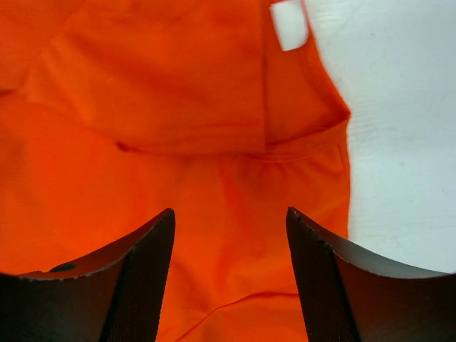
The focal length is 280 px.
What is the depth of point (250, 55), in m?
0.169
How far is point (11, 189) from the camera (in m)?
0.221
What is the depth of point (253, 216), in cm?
21.8
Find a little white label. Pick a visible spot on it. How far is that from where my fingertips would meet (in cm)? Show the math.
Where the fingertips would meet: pixel (231, 209), depth ≈ 14.9 cm
Little white label: pixel (288, 23), depth ≈ 16.5 cm
Forward = object depth − fingertip depth = 16.5 − 14.9 = 1.6 cm
Right of the fingertips ≈ 3.4 cm
Down from the fingertips ≈ -10.8 cm
Straight-line distance = √(forward² + right² + down²) = √(1.6² + 3.4² + (-10.8)²) = 11.4 cm
